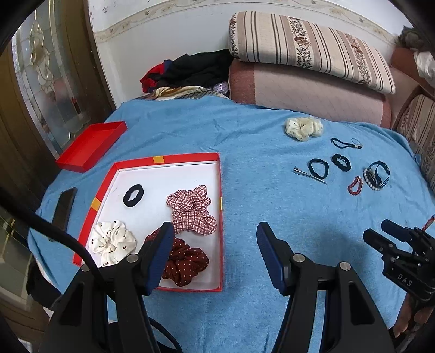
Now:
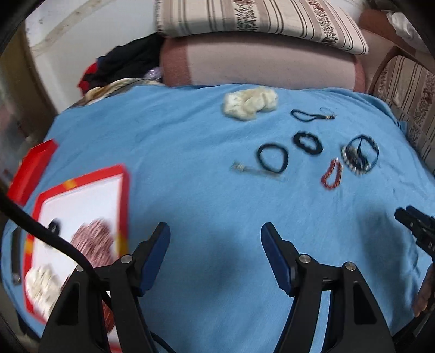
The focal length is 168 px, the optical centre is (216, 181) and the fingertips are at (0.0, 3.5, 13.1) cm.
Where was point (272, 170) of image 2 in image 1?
[317, 176]
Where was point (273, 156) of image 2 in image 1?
[319, 168]
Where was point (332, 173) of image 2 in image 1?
[355, 185]
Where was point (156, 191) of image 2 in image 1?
[239, 178]
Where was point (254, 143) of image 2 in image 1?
[307, 157]
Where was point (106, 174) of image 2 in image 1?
[201, 158]
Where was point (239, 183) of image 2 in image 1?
[298, 181]
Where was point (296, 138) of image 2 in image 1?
[333, 158]
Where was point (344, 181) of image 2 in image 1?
[363, 191]
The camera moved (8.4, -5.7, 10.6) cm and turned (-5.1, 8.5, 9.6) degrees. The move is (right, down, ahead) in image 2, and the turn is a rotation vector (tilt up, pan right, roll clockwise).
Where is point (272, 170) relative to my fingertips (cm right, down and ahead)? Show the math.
In image 1: (317, 176)
Lens distortion: too large to triangulate
Depth by eye ≈ 24.0 cm
Right of the camera ≈ 8.2 cm
Down from the camera ≈ -1.7 cm
Offset = (right, down, depth) - fingertips = (8.2, -1.7, 24.0) - (0.0, 3.5, 13.1) = (8.2, -5.2, 10.9) cm
Between the fingers? no
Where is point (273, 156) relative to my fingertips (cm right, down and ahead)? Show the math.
In image 1: (319, 168)
Lens distortion: too large to triangulate
Depth by eye ≈ 25.3 cm
Right of the camera ≈ 9.1 cm
Down from the camera ≈ -4.0 cm
Offset = (right, down, depth) - fingertips = (9.1, -4.0, 25.3) - (0.0, 3.5, 13.1) = (9.1, -7.5, 12.2) cm
Between the fingers? no
